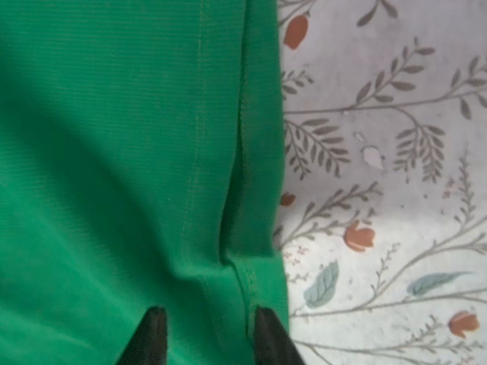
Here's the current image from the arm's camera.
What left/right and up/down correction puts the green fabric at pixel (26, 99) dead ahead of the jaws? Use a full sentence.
Move 6.9 cm left and 5.0 cm up to align with the green fabric.
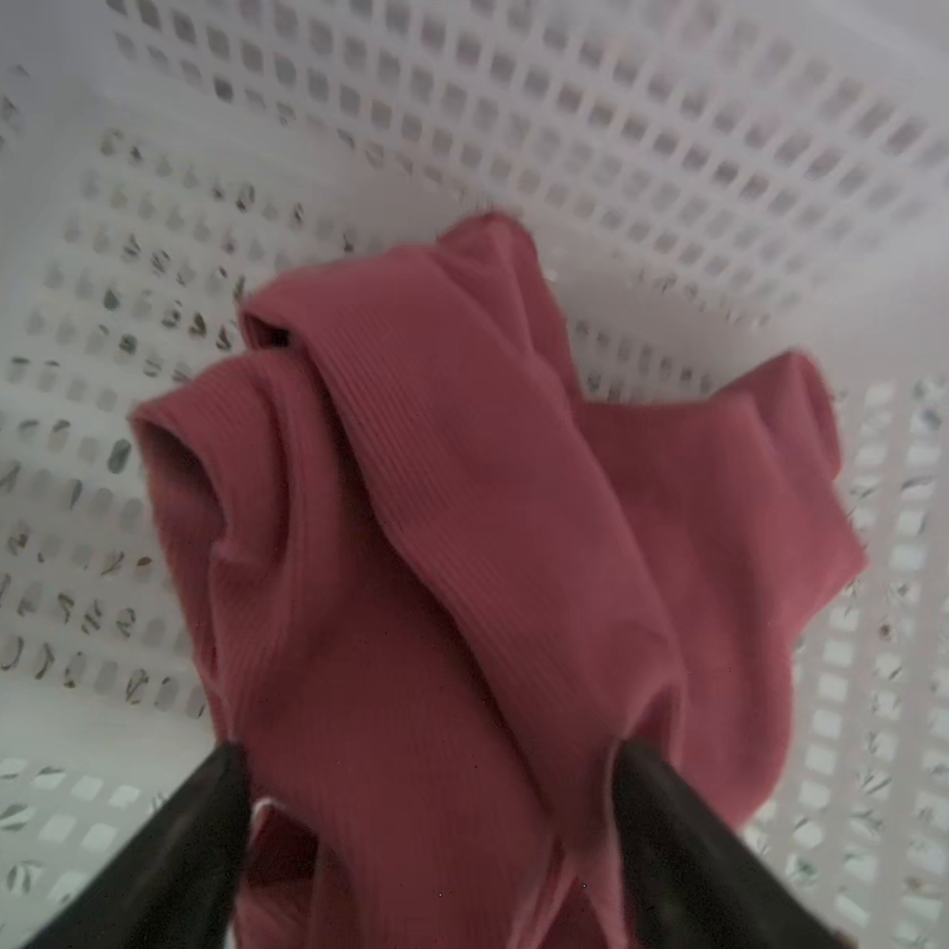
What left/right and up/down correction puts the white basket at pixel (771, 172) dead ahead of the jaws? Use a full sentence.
Move 9.7 cm right and 9.1 cm up to align with the white basket.
